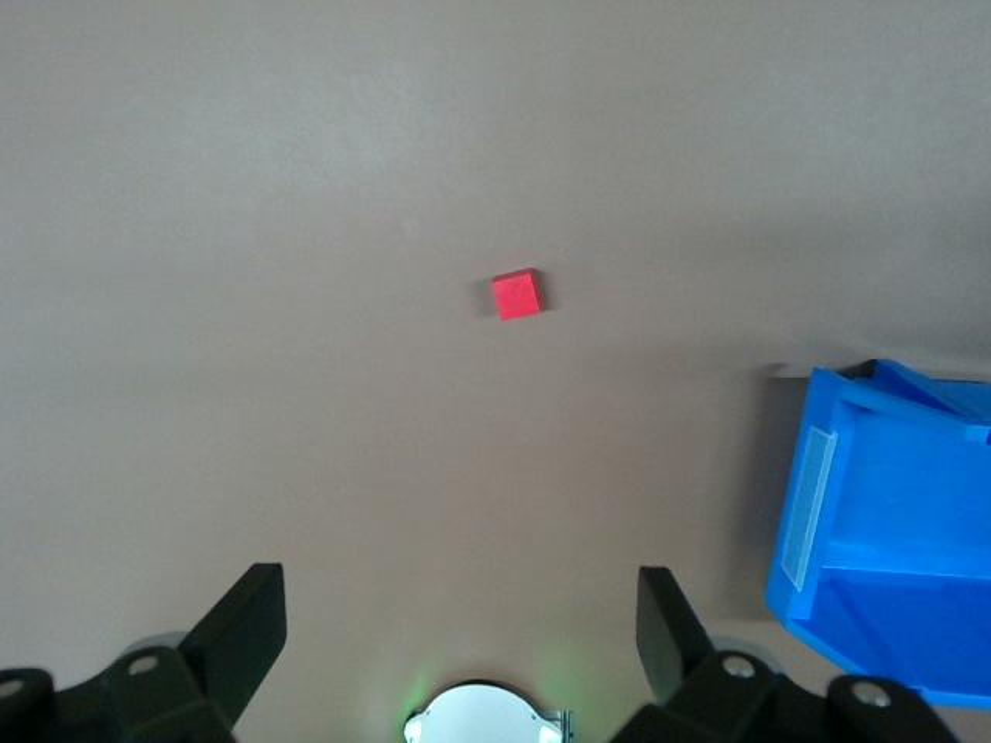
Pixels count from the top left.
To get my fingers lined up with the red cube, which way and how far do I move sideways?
right 2.5 cm

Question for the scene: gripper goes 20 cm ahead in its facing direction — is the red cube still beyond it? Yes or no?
yes

